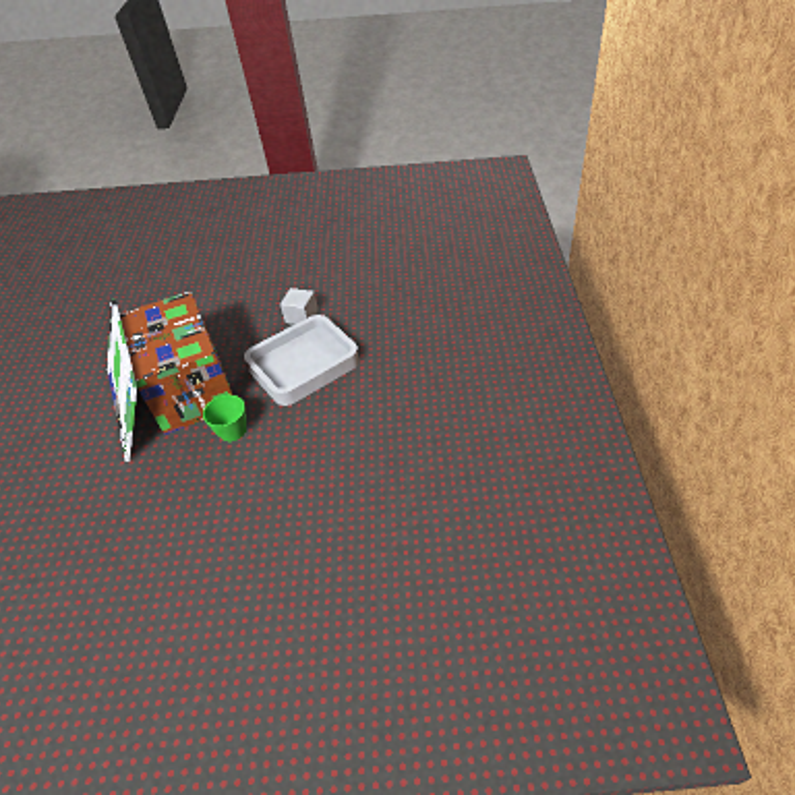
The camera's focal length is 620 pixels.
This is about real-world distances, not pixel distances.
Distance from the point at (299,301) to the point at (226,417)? 20.0 cm.
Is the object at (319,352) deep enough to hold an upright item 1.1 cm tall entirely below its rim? Yes.
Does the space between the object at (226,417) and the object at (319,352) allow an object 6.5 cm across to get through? No.
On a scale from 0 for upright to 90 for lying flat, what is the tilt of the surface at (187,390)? 0°.
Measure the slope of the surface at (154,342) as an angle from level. 0°.
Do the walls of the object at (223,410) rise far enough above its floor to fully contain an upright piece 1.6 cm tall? Yes.
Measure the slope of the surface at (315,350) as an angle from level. 0°.
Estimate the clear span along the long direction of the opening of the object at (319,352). 11.2 cm.
